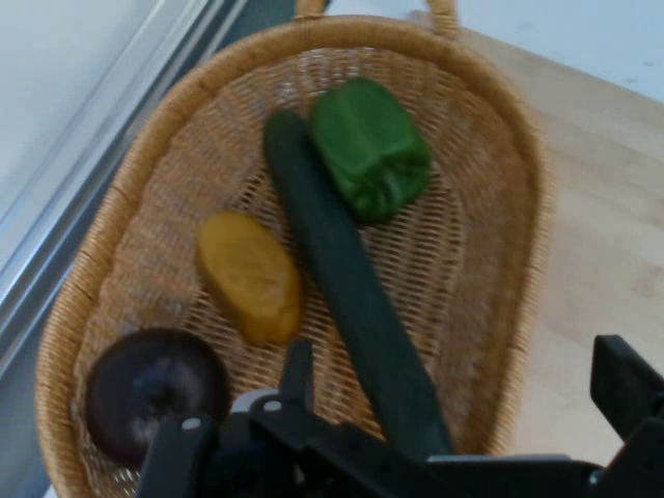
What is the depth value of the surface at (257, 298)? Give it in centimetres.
37.0
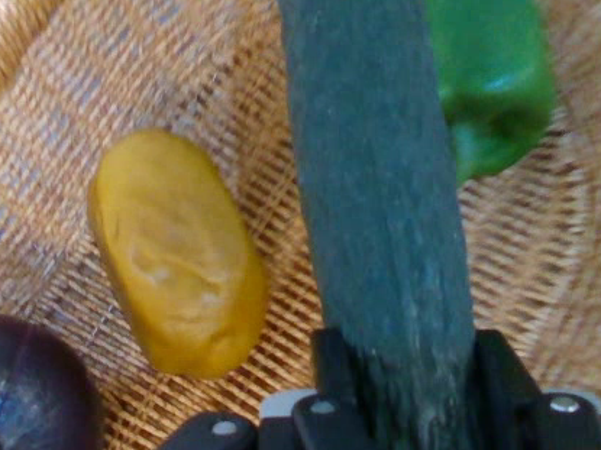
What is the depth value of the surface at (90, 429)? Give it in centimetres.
28.7
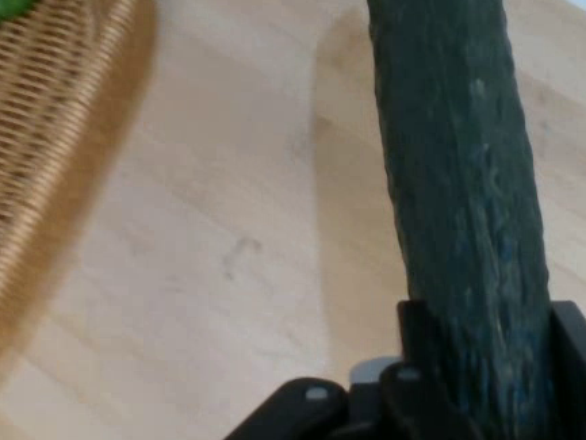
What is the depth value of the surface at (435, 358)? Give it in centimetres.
14.9
